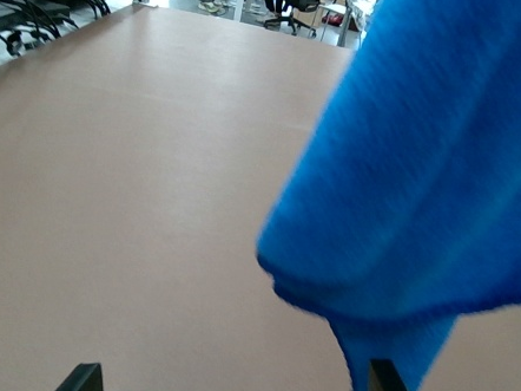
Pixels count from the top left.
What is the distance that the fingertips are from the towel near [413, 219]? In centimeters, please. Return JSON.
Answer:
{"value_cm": 8}
